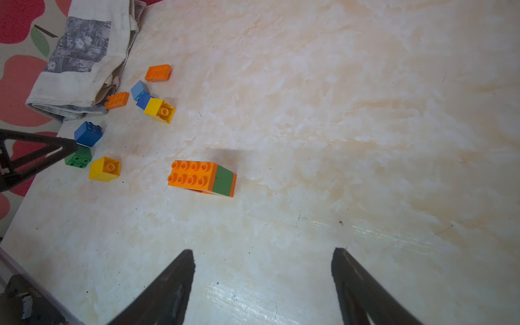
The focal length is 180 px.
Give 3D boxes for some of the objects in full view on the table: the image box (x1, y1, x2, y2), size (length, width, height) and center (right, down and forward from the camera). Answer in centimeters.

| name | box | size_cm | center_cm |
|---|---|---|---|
| orange and green block | [167, 160, 237, 197] | [6.4, 3.3, 6.2] | [-7.2, 2.2, 24.6] |
| green toy block | [212, 165, 234, 196] | [3.0, 0.6, 4.3] | [-4.4, 2.5, 24.5] |

